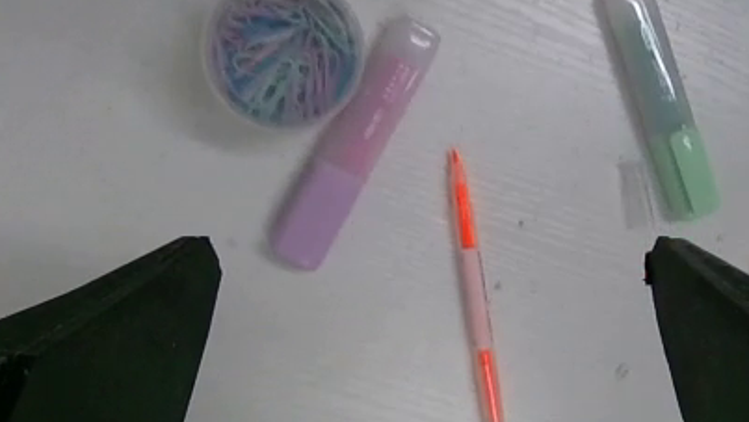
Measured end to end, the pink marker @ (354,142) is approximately 12 centimetres.
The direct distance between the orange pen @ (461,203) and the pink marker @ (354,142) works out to 6 centimetres.
